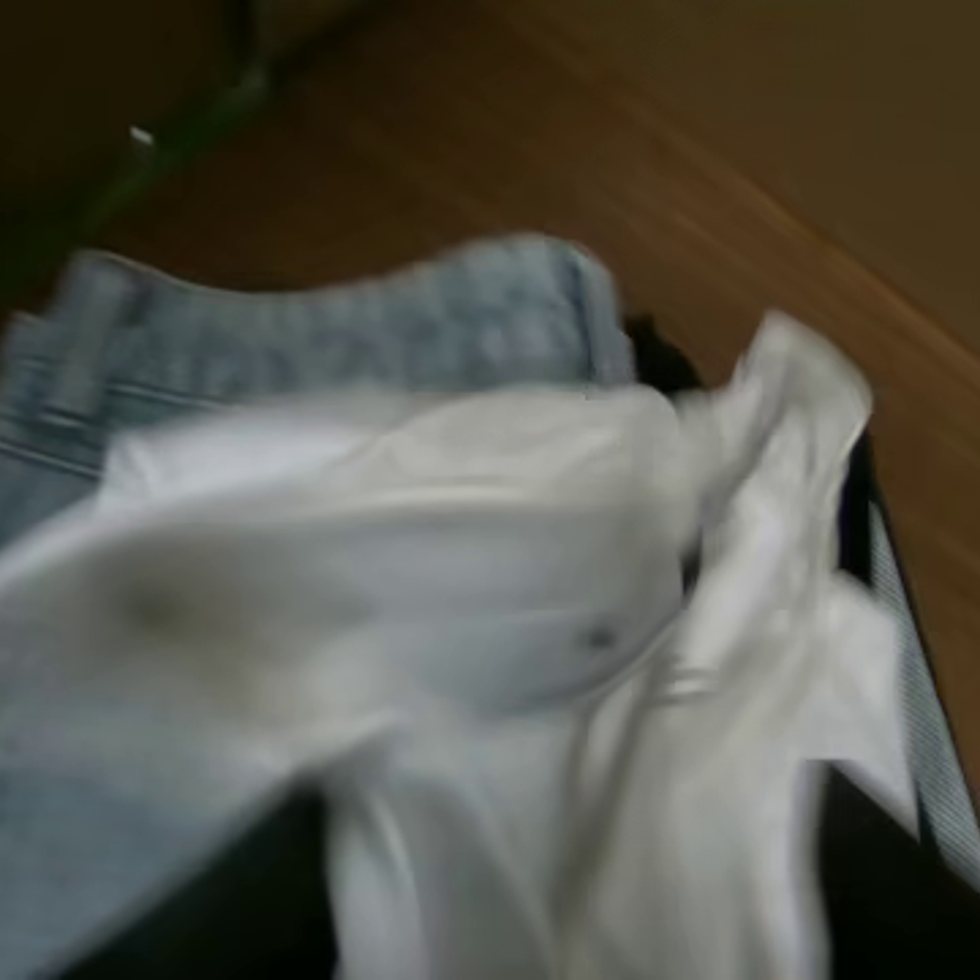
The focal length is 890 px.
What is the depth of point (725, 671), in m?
0.29
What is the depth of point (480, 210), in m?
0.37
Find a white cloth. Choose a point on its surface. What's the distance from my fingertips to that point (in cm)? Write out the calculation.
Where the fingertips would meet: pixel (579, 805), depth ≈ 9.5 cm
White cloth: pixel (355, 600), depth ≈ 27.0 cm
Ahead = object depth - fingertip depth = 27.0 - 9.5 = 17.5 cm
Right of the fingertips ≈ -7.0 cm
Down from the fingertips ≈ -0.1 cm
Distance = sqrt(ahead^2 + right^2 + down^2) = sqrt(17.5^2 + (-7.0)^2 + (-0.1)^2) = 18.8 cm
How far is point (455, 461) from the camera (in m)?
0.28
